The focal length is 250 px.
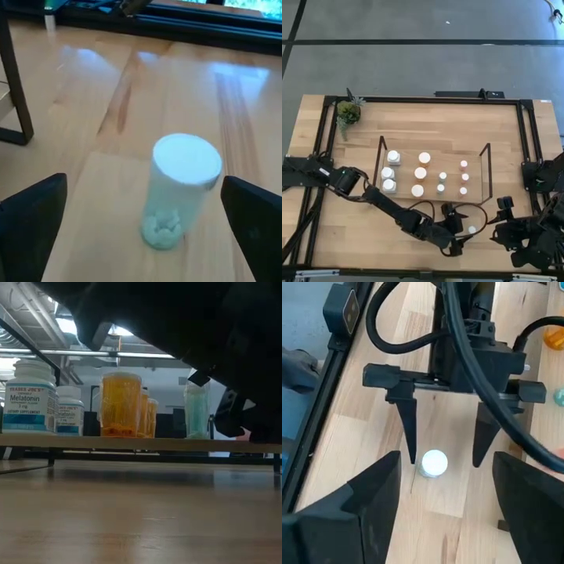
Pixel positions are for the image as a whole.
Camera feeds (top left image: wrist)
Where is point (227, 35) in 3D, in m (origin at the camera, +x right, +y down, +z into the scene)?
(0.104, -0.128, 0.316)

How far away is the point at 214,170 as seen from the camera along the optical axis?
97 millimetres

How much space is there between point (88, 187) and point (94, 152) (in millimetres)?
30

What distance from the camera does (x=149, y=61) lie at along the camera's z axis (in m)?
0.283

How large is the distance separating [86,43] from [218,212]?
24.4cm

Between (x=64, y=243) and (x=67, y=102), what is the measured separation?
0.124 metres

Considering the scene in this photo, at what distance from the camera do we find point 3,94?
0.139 m

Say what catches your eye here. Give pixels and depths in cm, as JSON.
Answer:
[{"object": "teal bottle", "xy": [180, 190], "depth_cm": 9.5}]

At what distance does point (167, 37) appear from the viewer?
326 millimetres

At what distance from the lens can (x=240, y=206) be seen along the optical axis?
0.096m

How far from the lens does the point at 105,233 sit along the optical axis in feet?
0.446

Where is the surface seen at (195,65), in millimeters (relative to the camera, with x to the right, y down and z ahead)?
(60, -84, 287)

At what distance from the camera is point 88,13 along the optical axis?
12.48 inches

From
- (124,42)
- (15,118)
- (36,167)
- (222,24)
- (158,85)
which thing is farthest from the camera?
(222,24)

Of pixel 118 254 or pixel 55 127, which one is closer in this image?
pixel 118 254

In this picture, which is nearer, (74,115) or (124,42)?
(74,115)

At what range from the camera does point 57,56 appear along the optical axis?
273 mm
